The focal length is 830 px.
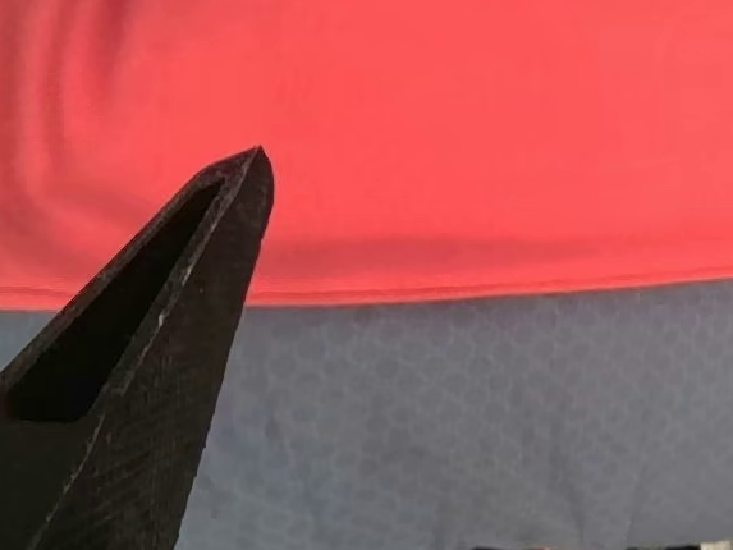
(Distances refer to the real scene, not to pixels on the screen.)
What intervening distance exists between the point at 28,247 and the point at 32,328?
29 millimetres

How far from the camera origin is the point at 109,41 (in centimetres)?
16.6

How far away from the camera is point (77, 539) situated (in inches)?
3.06

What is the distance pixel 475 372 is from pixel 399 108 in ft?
0.24

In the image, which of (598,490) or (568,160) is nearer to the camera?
(568,160)

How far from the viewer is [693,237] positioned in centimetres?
21.7

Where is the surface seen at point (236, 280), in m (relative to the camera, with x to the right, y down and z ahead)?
(-0.016, 0.001, 0.113)

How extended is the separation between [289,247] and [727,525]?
0.677 feet

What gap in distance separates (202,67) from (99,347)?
3.73 inches

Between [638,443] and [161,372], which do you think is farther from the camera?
[638,443]

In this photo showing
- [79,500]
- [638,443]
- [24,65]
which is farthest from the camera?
[638,443]

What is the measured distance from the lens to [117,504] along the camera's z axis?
0.279ft

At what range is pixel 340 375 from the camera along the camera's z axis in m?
0.21

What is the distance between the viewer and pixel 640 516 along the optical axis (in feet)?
0.90

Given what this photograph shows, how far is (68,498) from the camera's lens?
0.247 ft

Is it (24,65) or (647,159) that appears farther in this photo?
(647,159)

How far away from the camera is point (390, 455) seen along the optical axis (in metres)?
0.23

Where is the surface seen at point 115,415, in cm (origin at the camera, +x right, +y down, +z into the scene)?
(-2.2, 1.3, 8.3)

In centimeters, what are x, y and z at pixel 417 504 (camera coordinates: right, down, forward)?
(1.5, 6.4, 23.8)

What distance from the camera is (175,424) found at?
0.319 ft

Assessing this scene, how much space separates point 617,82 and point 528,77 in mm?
26

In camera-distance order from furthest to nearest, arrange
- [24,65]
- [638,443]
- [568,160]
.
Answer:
1. [638,443]
2. [568,160]
3. [24,65]
